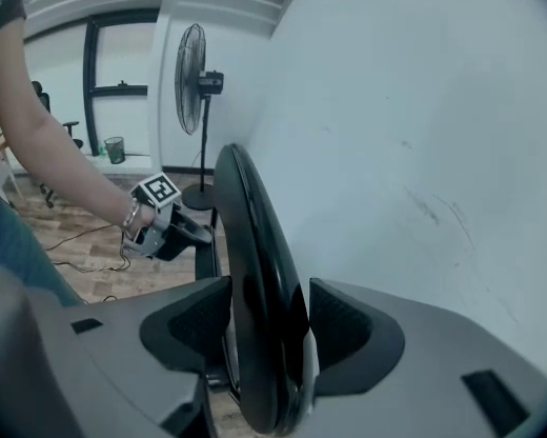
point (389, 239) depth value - 0.31 m
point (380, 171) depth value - 0.33 m
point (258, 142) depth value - 1.20 m
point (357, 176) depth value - 0.39 m
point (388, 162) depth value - 0.30 m
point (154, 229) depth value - 0.26 m
